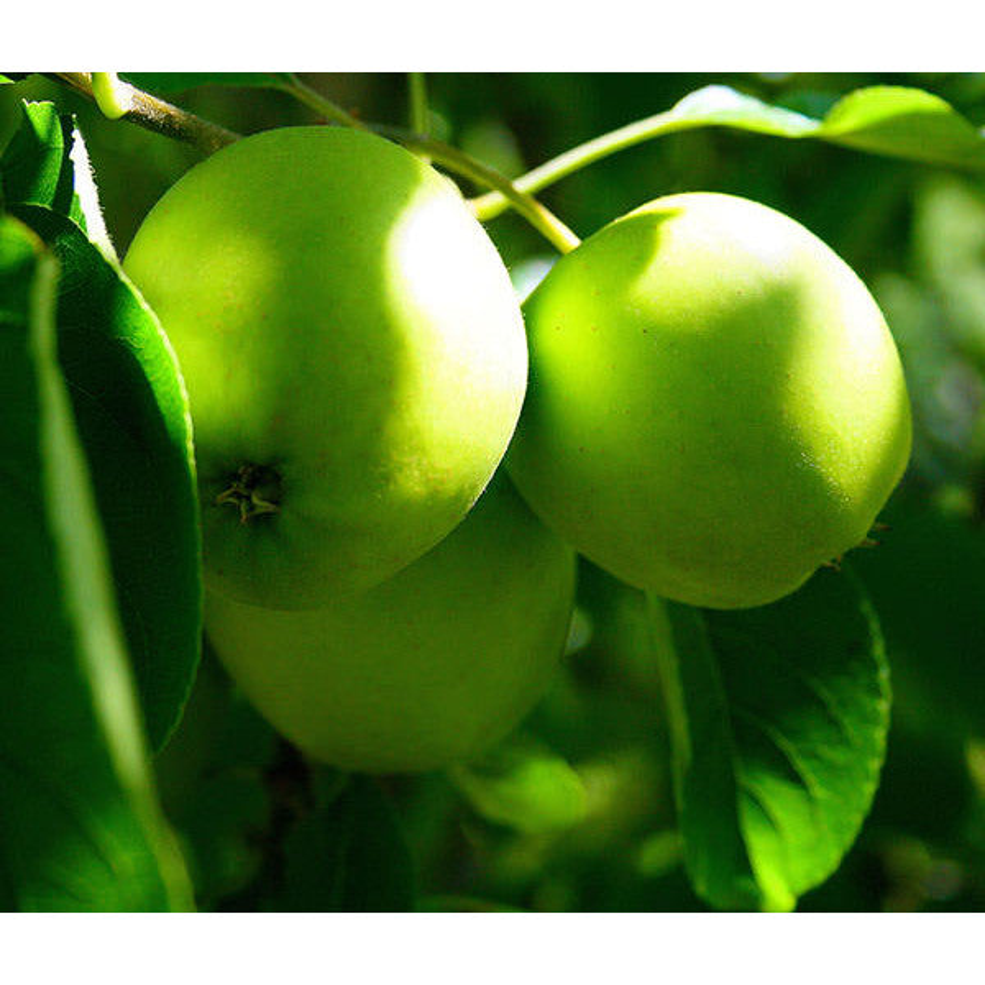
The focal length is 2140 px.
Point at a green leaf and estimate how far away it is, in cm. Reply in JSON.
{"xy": [135, 462], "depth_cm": 28.5}
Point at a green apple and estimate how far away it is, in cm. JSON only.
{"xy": [332, 357], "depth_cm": 28.7}
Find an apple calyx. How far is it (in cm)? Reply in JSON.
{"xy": [253, 491], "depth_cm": 29.7}
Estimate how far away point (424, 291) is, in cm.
29.6
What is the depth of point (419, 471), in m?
0.297
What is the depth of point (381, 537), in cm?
30.0
